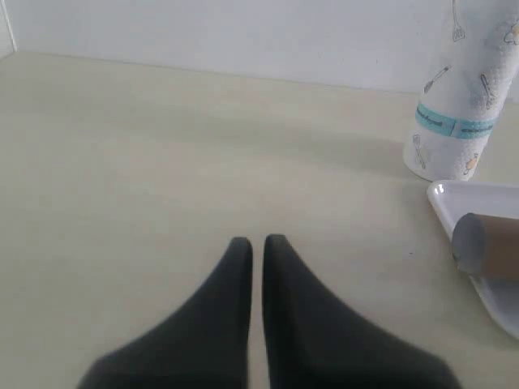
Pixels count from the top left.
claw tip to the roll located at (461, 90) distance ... 35.4 centimetres.
